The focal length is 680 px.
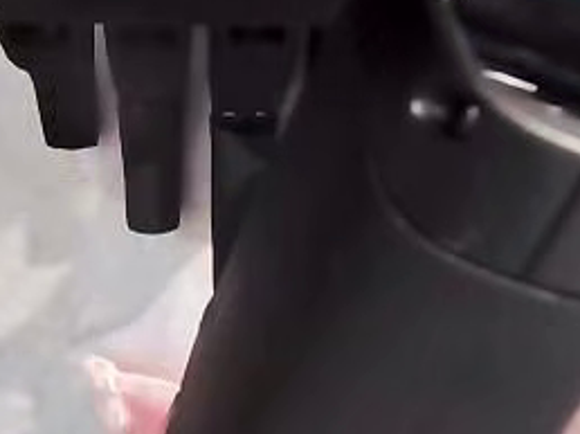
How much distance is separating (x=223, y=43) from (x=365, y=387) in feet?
0.290

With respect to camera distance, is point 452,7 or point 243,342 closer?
point 452,7

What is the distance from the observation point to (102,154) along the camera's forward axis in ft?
0.633

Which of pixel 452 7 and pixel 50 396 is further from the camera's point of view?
pixel 50 396

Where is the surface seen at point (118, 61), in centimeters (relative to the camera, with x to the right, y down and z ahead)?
(-3.9, -3.5, 14.9)

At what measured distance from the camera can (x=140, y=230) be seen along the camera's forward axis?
189mm

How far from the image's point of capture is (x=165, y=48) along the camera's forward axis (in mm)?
143

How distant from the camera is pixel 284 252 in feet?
0.225

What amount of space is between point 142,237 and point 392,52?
0.515ft

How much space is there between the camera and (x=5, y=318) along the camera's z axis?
0.818 feet

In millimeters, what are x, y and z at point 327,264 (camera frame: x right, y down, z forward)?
(3, 4, 63)

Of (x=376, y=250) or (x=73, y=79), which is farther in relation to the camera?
(x=73, y=79)

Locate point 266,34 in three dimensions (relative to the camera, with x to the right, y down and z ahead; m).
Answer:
(-0.005, -0.035, 0.128)

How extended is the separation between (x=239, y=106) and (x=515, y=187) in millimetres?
101

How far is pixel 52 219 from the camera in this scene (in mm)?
214

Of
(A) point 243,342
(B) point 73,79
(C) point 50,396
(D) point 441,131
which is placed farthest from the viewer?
(C) point 50,396

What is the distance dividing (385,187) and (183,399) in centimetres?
4.7

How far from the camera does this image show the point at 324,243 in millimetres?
63

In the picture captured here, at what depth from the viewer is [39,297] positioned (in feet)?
0.773

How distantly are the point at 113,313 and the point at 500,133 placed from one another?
0.634 ft

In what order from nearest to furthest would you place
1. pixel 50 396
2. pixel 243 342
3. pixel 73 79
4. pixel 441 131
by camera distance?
1. pixel 441 131
2. pixel 243 342
3. pixel 73 79
4. pixel 50 396

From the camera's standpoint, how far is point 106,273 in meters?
0.216
